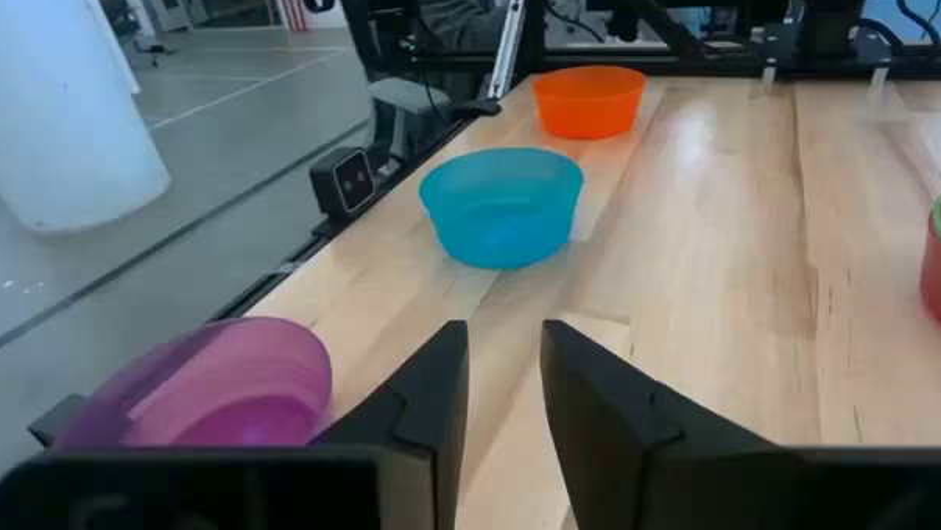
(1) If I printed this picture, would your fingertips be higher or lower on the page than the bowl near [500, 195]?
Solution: The fingertips are lower in the picture.
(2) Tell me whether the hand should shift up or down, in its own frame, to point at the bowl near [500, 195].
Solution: You'd move down.
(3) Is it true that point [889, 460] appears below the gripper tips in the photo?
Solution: Yes.
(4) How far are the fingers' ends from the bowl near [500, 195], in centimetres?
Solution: 32.7 centimetres away.
